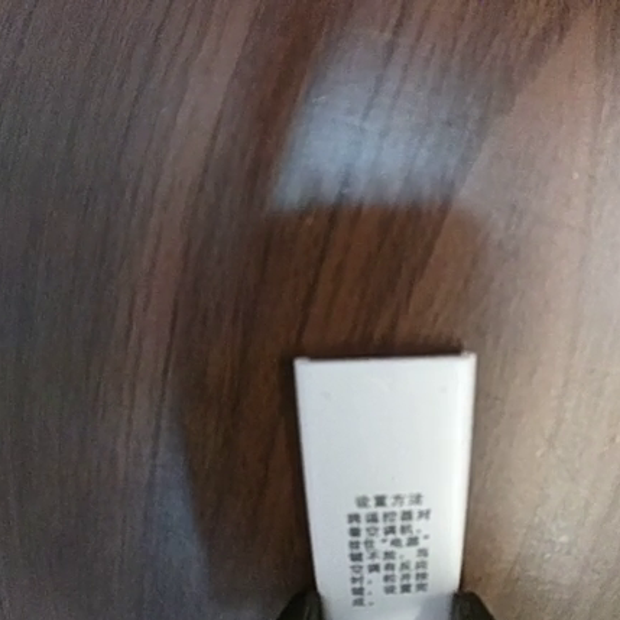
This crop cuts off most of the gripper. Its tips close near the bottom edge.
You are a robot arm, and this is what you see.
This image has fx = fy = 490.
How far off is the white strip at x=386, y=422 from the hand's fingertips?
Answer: ~4.6 centimetres
